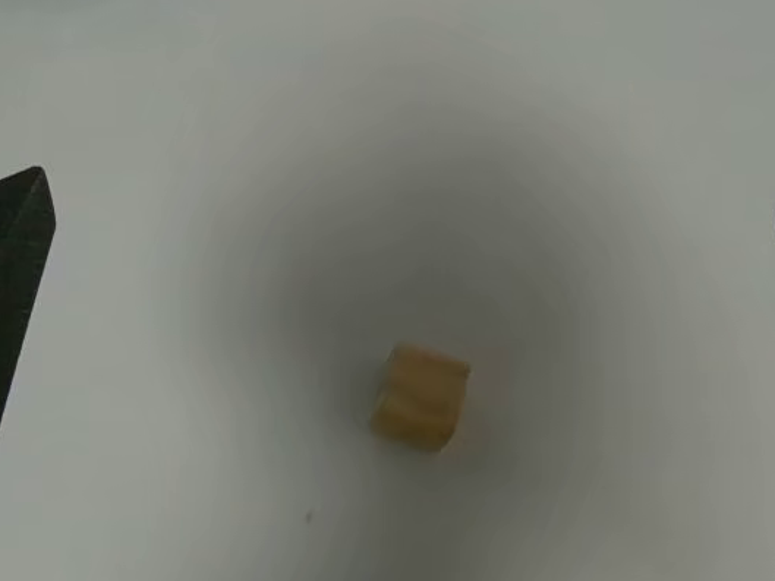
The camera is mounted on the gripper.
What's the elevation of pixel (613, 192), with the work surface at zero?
0.0 centimetres
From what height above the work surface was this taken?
32.1 centimetres
